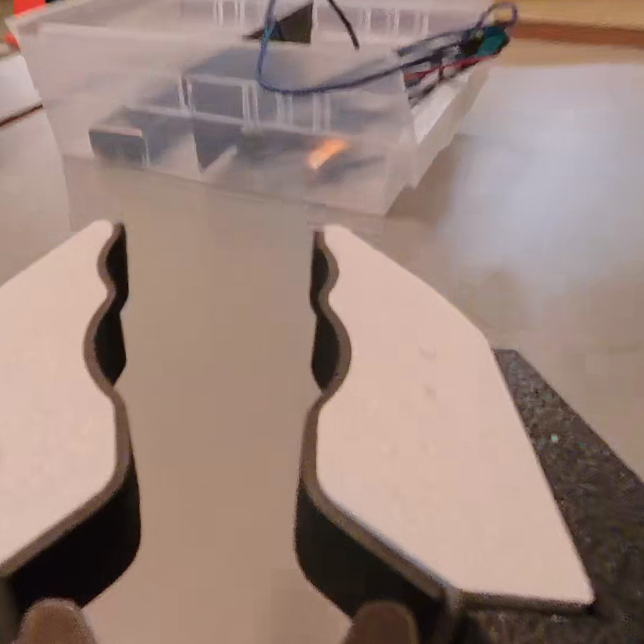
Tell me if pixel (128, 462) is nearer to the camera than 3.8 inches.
Yes.
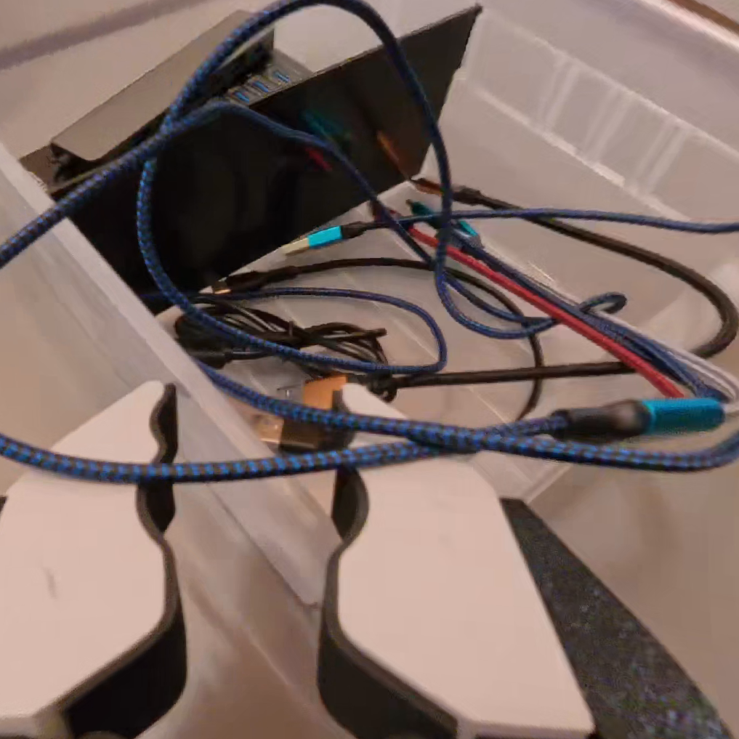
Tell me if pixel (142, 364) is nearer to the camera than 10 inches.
Yes.
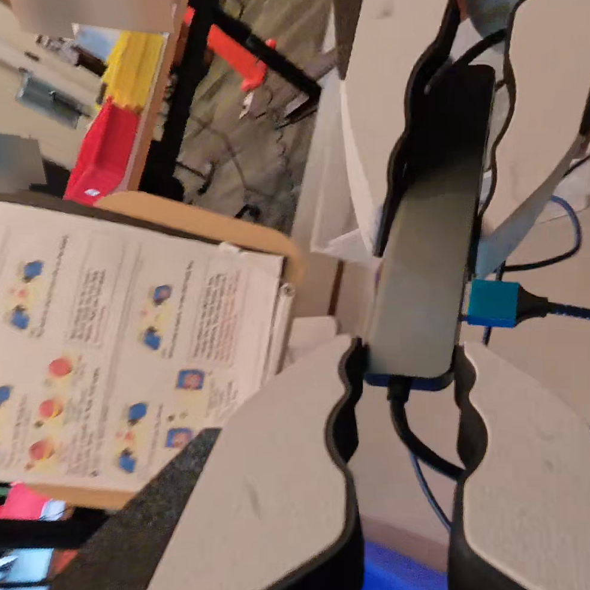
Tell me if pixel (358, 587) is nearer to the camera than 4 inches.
Yes.
